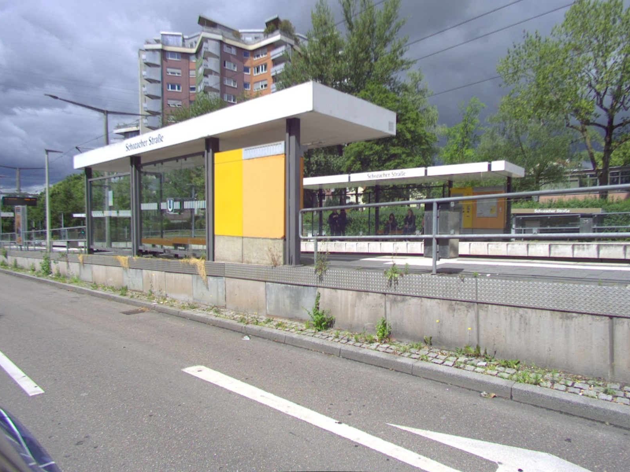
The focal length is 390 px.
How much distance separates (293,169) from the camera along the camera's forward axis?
20.4 feet

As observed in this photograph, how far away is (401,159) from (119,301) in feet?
96.3

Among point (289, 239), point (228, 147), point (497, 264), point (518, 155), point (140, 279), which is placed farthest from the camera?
point (518, 155)

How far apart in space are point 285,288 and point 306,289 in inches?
18.1

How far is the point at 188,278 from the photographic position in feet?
27.6

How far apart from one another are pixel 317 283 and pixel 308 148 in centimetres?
230

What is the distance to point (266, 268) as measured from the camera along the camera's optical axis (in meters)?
6.61

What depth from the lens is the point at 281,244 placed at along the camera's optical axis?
6420mm

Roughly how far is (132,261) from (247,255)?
4697 millimetres

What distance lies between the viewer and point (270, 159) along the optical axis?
6.60m

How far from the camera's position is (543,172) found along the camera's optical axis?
35.4 metres

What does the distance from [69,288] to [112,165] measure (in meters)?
3.78

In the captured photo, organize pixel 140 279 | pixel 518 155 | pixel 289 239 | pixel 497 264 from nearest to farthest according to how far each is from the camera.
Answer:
pixel 497 264
pixel 289 239
pixel 140 279
pixel 518 155

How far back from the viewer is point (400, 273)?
4.89 metres

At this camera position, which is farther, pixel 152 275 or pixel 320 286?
pixel 152 275

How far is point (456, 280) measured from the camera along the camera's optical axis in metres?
4.38

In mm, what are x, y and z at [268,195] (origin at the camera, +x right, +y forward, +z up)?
(-773, 6583, 663)

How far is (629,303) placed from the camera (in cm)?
332

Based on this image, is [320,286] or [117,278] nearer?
[320,286]

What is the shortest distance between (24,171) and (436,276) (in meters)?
56.1

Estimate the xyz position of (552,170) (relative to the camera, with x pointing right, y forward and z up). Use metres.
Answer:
(20.63, 33.58, 5.55)

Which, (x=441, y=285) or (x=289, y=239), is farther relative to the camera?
(x=289, y=239)

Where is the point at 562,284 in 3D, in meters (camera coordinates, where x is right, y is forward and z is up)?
(2.35, 3.66, -0.44)
